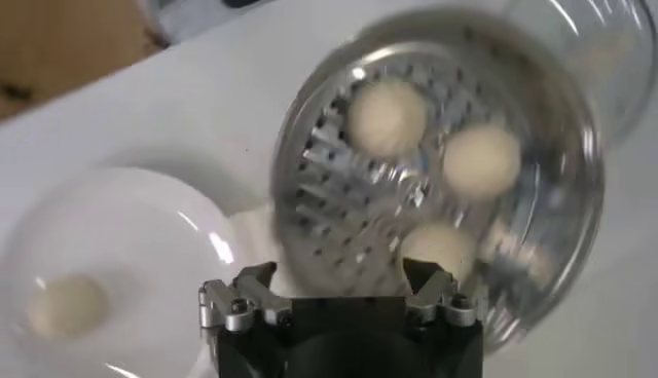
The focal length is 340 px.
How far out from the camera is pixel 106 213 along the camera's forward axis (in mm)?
450

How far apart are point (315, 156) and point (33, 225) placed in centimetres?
38.4

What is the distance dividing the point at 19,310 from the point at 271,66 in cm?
47.1

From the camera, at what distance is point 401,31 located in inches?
11.00

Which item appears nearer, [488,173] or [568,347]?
[488,173]

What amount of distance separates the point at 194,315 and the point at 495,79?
0.486 meters

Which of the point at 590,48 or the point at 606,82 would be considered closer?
the point at 590,48

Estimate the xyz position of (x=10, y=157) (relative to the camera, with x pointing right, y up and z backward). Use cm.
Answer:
(-41.1, 4.8, -43.1)

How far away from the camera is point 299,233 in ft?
1.135

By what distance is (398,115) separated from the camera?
0.297 m

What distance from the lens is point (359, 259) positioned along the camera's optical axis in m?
0.355

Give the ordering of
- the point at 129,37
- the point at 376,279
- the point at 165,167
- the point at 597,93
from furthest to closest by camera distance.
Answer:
the point at 129,37, the point at 597,93, the point at 165,167, the point at 376,279

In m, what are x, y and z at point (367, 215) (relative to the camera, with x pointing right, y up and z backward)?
(0.038, -0.021, -0.351)

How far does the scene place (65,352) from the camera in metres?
0.462

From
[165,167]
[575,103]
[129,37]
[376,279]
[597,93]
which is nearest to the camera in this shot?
[575,103]

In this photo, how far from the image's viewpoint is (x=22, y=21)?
105.8 centimetres

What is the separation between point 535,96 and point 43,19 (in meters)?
1.411

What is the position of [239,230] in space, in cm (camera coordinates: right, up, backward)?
(-7.9, -3.0, -29.1)

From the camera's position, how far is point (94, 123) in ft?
1.446

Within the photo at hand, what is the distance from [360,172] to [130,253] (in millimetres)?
343

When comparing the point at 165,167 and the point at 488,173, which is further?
the point at 165,167

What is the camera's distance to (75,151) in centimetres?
44.1

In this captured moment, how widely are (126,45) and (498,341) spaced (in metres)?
1.304
